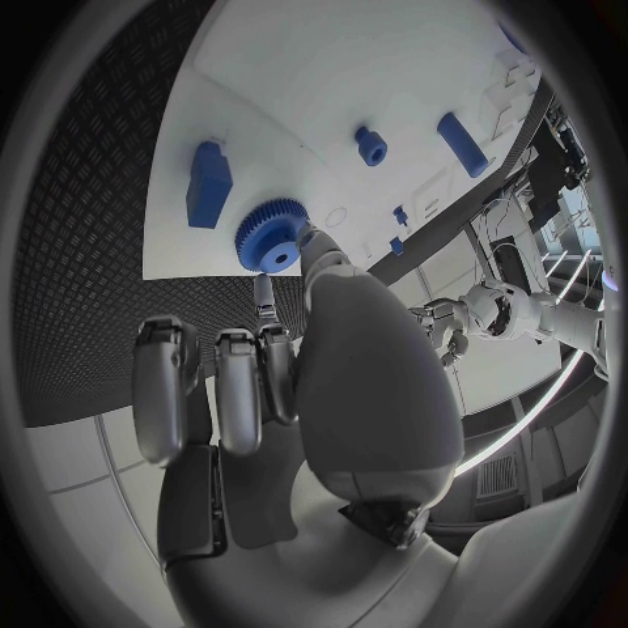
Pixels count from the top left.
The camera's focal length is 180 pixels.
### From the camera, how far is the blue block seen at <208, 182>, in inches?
2.1

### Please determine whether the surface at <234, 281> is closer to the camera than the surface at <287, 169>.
no

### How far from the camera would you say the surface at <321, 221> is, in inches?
6.4

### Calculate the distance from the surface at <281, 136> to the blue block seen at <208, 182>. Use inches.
1.8

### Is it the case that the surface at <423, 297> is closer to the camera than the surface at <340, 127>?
no

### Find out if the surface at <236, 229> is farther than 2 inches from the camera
yes

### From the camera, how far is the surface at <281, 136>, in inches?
2.9

